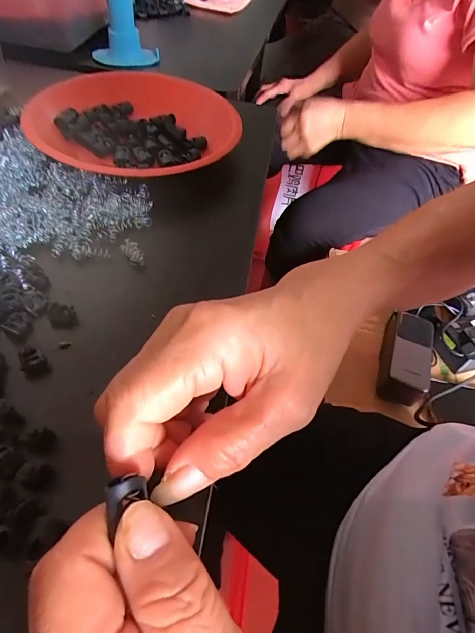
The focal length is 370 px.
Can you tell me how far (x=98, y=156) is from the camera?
343mm

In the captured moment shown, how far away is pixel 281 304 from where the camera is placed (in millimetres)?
156

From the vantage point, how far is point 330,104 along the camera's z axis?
0.658 m

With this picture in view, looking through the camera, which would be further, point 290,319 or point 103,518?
point 290,319

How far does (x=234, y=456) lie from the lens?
14.1cm

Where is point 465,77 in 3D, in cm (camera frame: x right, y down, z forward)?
(40.2, -42.3, 65.4)

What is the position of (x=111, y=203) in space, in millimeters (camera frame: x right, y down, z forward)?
(-101, -90, 295)

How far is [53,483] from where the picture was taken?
7.19 inches

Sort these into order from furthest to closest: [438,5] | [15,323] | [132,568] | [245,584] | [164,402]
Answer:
[438,5] → [245,584] → [15,323] → [164,402] → [132,568]

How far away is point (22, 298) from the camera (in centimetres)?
23.3

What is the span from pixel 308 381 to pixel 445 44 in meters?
0.807

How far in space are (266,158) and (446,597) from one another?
0.461 metres

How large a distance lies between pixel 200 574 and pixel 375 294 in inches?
5.53

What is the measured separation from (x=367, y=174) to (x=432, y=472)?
63.4 centimetres

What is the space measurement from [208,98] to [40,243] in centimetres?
24.3

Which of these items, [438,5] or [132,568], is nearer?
[132,568]

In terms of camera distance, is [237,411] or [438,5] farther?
[438,5]

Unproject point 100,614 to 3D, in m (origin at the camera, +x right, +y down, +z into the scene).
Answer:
(-0.036, 0.079, 0.098)

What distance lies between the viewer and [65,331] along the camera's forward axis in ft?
0.772

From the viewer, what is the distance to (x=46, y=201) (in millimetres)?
292

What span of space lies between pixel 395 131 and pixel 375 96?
222 millimetres

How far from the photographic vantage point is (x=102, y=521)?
0.392 feet

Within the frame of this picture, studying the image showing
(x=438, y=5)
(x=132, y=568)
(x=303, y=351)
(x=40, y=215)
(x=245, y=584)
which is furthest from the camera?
(x=438, y=5)
